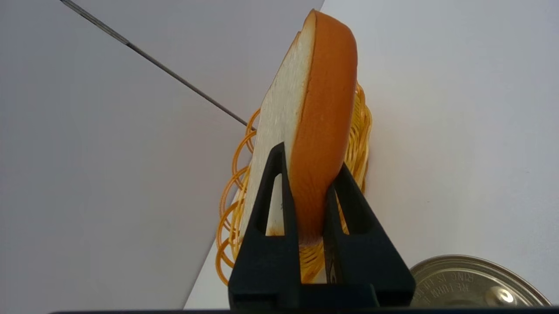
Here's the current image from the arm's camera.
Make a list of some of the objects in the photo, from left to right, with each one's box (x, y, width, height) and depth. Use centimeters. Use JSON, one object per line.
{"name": "thin metal rod", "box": [60, 0, 187, 126], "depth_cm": 21.7}
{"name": "metal can", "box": [411, 255, 141, 52], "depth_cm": 13.1}

